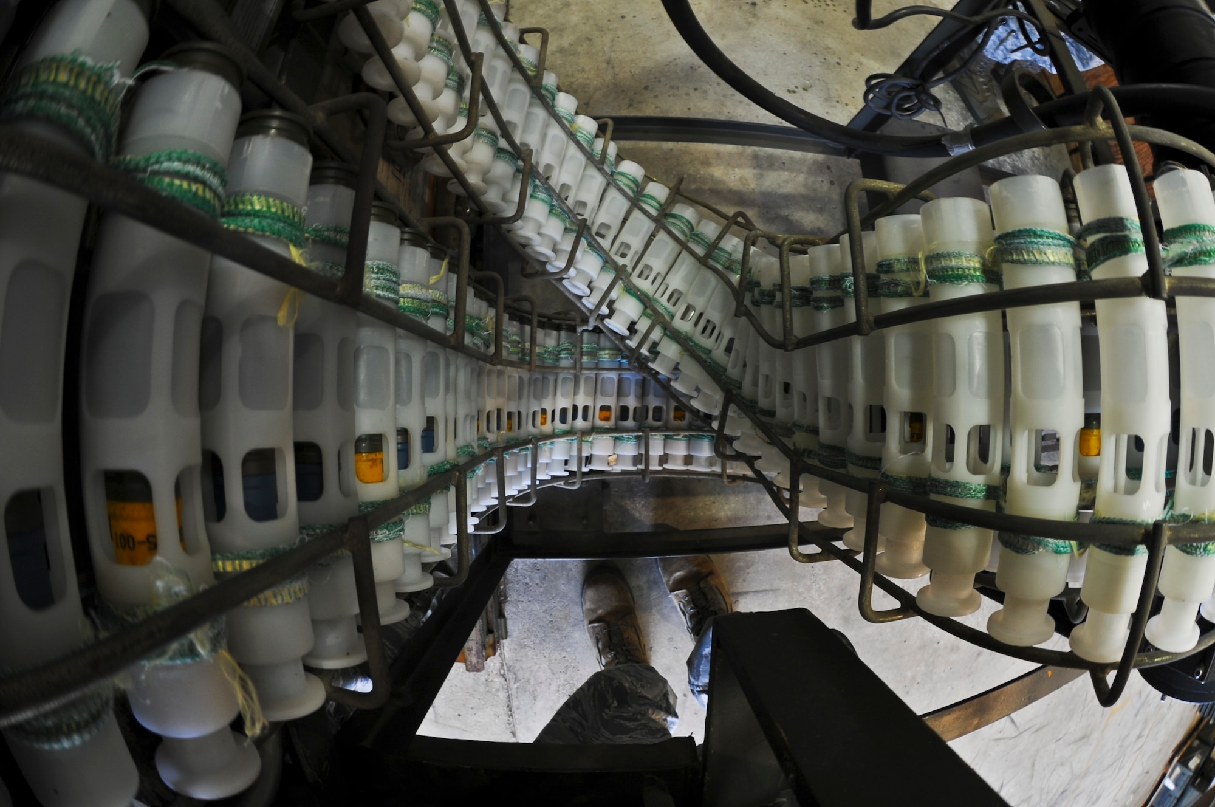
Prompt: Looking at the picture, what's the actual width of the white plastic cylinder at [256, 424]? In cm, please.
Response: around 6 cm

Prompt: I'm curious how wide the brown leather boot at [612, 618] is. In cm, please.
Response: around 11 cm

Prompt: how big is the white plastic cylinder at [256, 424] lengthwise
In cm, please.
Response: around 40 cm

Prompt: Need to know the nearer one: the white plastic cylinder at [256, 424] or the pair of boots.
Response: the white plastic cylinder

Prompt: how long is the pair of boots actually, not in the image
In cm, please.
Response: around 31 cm

